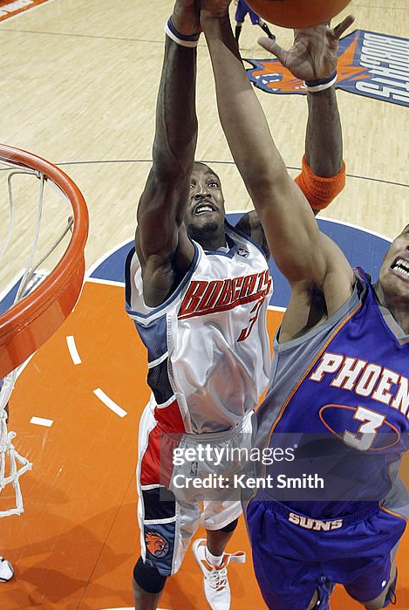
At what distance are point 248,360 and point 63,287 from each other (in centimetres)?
81

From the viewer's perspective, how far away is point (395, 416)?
2.21 meters

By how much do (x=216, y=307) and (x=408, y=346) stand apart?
71 centimetres

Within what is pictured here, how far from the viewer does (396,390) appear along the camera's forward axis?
2200mm

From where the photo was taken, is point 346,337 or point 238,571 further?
point 238,571

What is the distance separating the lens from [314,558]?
2478 mm

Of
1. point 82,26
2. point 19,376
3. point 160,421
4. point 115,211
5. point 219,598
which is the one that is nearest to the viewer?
point 160,421

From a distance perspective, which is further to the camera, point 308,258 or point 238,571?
point 238,571

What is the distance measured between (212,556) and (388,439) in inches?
52.9

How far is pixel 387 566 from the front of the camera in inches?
102

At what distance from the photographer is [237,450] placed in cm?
269

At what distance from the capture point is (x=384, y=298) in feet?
7.47

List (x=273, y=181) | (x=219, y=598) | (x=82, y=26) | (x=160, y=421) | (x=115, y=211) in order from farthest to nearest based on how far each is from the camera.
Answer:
1. (x=82, y=26)
2. (x=115, y=211)
3. (x=219, y=598)
4. (x=160, y=421)
5. (x=273, y=181)

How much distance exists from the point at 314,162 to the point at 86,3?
43.0ft

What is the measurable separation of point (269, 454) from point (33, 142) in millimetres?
6368

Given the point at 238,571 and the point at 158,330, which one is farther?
the point at 238,571

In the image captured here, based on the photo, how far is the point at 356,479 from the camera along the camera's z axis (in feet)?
7.80

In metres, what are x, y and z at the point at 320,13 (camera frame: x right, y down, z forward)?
(0.33, -0.83, 1.87)

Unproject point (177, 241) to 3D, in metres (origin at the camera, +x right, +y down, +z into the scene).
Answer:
(-0.09, -0.21, 2.20)

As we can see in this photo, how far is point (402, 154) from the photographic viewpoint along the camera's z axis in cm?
795

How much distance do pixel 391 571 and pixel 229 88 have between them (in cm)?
206

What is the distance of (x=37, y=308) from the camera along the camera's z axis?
2.15 metres

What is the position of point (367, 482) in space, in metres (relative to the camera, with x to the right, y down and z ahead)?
(0.61, 0.66, 2.40)
